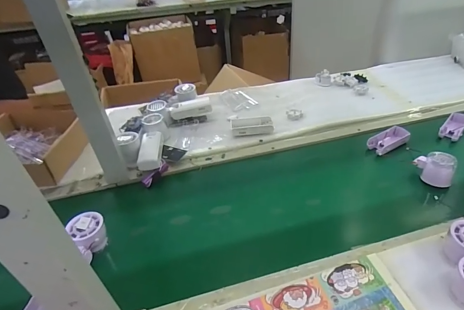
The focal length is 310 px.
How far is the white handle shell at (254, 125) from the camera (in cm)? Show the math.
Opposite edges: (231, 127), (272, 124)
Real size: about 10.7 cm
Size in pixels = sqrt((272 - 231)^2 + (127 - 124)^2) = 41 px
Distance = focal length * real size / size in pixels = 310 * 10.7 / 41 = 80.9 cm
